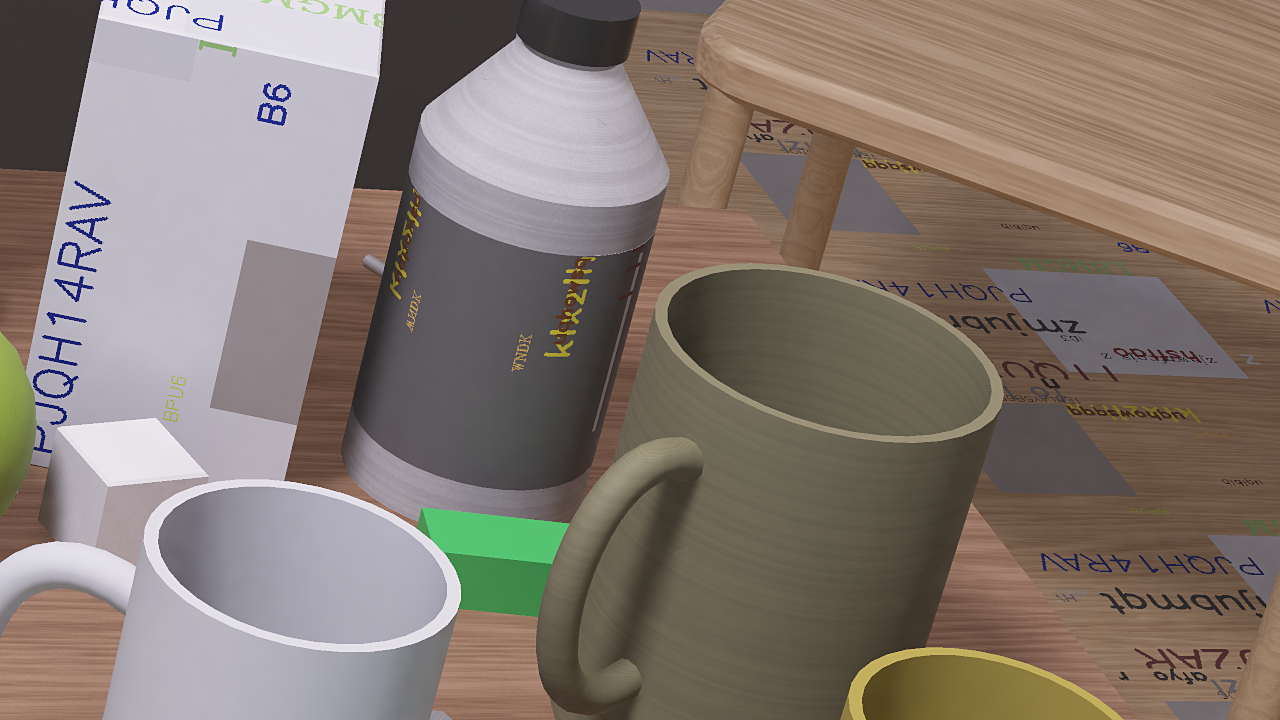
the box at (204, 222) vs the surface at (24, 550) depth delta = 6.8 inches
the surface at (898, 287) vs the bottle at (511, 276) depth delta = 85.7 inches
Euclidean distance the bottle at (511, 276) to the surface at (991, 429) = 5.7 inches
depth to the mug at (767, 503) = 41.0 inches
